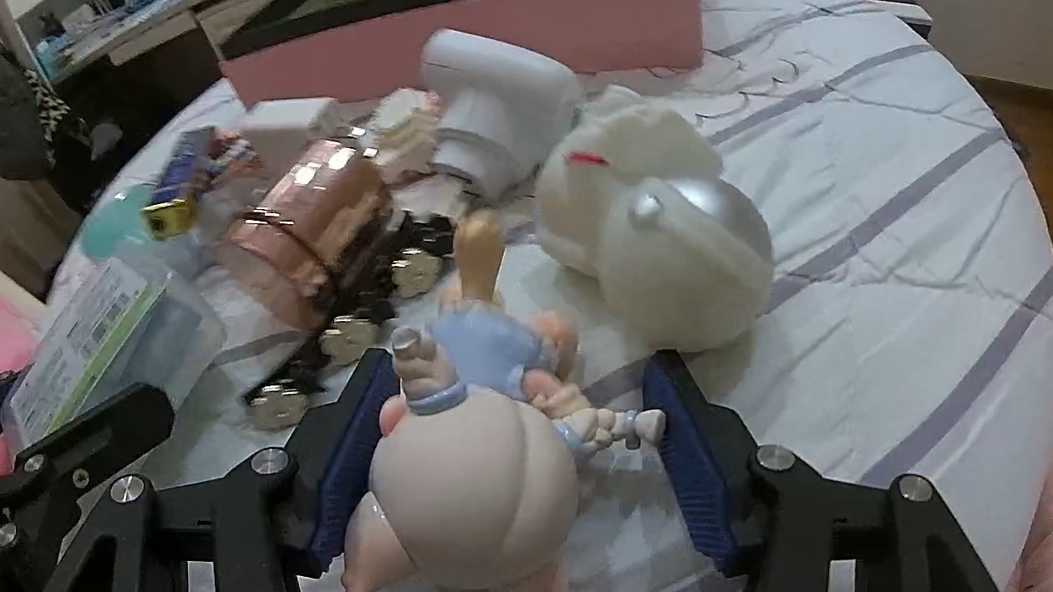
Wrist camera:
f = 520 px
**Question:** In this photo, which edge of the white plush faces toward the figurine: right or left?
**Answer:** Left

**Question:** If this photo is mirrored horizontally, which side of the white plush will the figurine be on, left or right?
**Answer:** Right

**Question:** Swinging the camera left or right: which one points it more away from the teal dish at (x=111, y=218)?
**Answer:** Right

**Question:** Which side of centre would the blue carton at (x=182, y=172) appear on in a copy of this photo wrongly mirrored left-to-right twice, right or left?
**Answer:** Left

